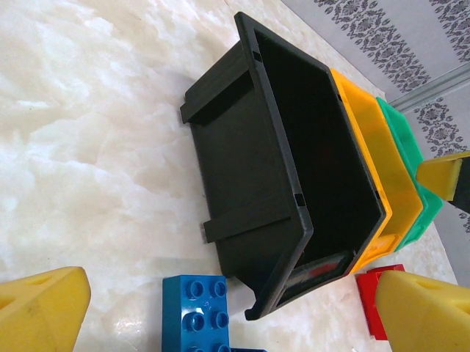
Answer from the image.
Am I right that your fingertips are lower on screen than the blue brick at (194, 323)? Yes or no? No.
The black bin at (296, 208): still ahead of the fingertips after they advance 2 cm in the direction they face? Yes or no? yes
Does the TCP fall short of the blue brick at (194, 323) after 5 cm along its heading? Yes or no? no
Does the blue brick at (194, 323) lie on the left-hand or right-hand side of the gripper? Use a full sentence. To line up with the blue brick at (194, 323), the gripper must shift left.
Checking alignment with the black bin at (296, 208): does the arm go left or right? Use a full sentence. To center on the black bin at (296, 208), the arm must translate right.
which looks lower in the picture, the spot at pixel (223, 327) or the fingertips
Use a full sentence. In the picture, the spot at pixel (223, 327) appears lower than the fingertips.
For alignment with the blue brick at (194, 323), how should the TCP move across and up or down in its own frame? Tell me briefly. Go 1.9 cm left and 6.1 cm down.
